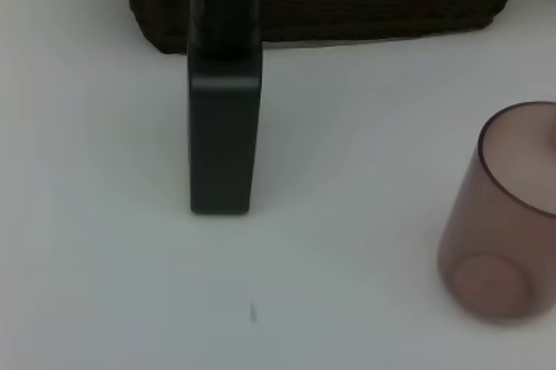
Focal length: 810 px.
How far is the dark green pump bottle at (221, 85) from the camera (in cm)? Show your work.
Physical span ≈ 3.2 cm
Edges: (188, 85), (261, 85)
Span in pixels = 261 − 188 = 73 px
Distance = focal length × physical span ÷ span in pixels = 810 × 3.2 ÷ 73 = 35.5 cm
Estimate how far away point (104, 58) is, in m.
0.520
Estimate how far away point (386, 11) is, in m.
0.512
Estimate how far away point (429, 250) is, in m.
0.439
